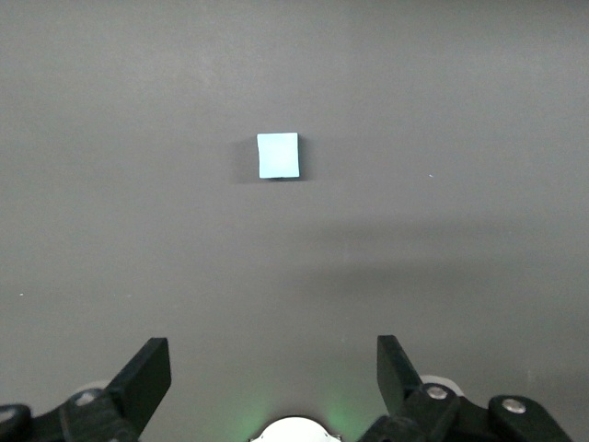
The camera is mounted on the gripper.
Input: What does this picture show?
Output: A small pale blue block sits on a plain grey surface, with two black gripper fingers and a white rounded part at the bottom edge.
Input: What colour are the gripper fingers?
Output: The gripper fingers are black.
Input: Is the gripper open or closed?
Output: The gripper is open.
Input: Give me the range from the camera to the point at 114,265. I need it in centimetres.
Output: 60.3
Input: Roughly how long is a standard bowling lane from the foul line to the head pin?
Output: About 18 metres (60 feet)
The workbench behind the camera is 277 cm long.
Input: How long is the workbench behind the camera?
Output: 277 cm
